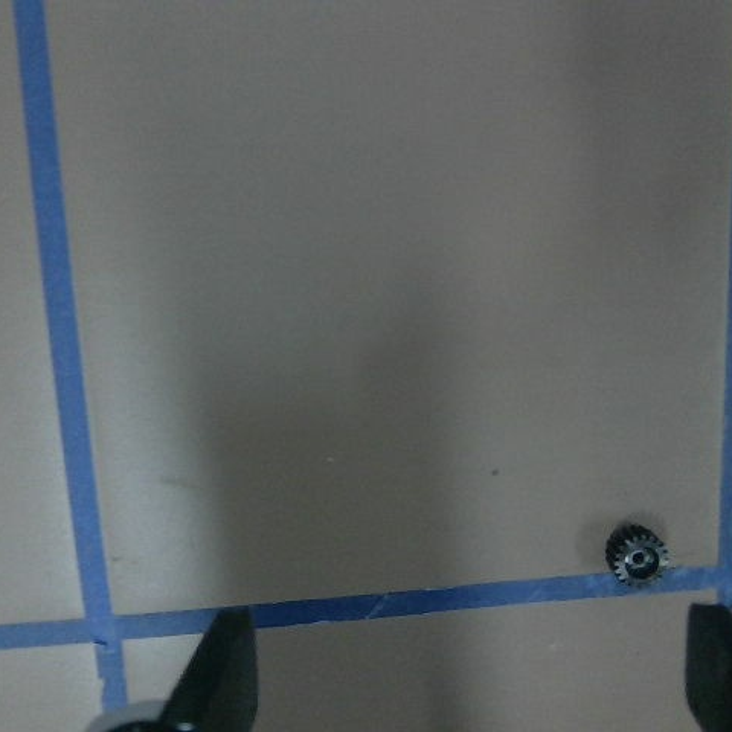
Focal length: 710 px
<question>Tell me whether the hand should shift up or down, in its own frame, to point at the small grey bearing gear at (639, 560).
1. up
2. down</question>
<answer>2</answer>
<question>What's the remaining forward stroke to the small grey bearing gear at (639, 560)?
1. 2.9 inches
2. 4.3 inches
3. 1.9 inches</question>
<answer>2</answer>
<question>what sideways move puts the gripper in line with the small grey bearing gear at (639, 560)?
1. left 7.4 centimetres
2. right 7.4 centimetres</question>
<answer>2</answer>
